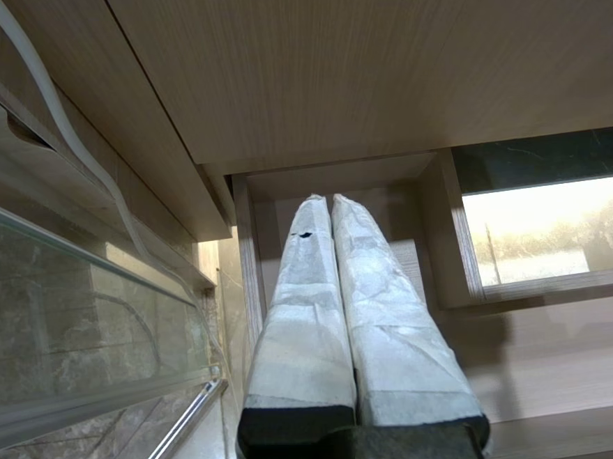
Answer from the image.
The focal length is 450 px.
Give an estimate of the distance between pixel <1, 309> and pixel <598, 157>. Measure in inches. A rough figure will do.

32

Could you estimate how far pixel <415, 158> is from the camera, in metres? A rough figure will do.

0.58

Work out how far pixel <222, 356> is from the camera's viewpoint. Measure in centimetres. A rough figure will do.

80

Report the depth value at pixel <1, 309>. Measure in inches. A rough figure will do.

10

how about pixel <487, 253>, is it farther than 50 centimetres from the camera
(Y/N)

Y

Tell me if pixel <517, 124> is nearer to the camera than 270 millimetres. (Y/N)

N

